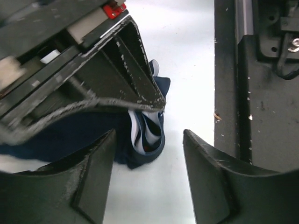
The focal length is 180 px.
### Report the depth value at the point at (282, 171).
6.8 in

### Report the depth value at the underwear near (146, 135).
5.7 in

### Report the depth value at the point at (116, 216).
6.7 in

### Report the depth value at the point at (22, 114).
2.8 in

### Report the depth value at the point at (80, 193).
3.0 in

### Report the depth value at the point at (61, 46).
3.7 in

